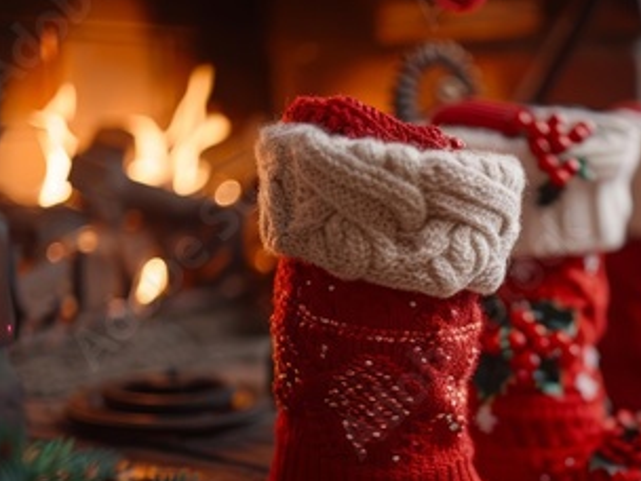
Need depth of the red knitted stocking at (416, 444) from the camera.
=> It's 93.3cm away.
Tell me the distance between the white knitted cuff at (389, 209) and the red knitted stocking at (416, 444).
=> It's about 12.8cm.
Could you estimate how much farther the surface at (98, 425) is from the camera than the white knitted cuff at (389, 209)?
=> The surface at (98, 425) is farther by 30.3cm.
